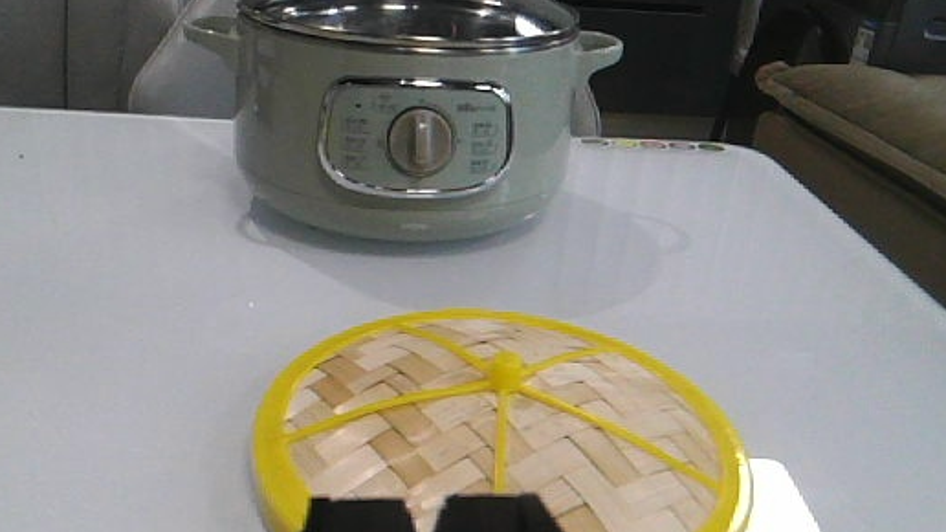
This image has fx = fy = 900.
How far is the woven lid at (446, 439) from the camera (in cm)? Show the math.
Real span ≈ 21.1 cm
Endpoints: (264, 402), (749, 502)
Apparent span = √((749 − 264)² + (502 − 402)²) = 495 px
Depth = focal length × real span ÷ apparent span = 900 × 21.1 ÷ 495 = 38.4 cm
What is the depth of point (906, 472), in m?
0.43
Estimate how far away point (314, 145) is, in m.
0.56
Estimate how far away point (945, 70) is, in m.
1.67
